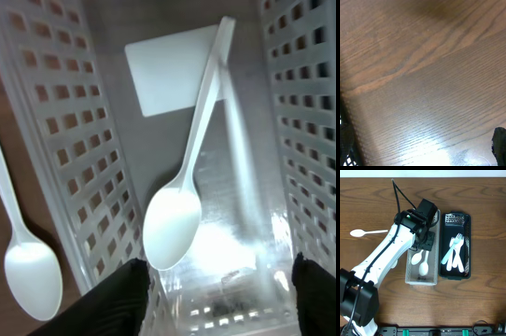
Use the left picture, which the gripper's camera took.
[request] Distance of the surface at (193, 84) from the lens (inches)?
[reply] 7.6 inches
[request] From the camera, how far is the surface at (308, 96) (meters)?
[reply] 0.142 meters
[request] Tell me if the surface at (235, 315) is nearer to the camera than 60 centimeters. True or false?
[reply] True
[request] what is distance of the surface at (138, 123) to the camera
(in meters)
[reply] 0.204 meters
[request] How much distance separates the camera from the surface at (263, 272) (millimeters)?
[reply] 224 millimeters
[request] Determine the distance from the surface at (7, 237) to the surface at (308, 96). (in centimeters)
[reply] 22.2 centimeters
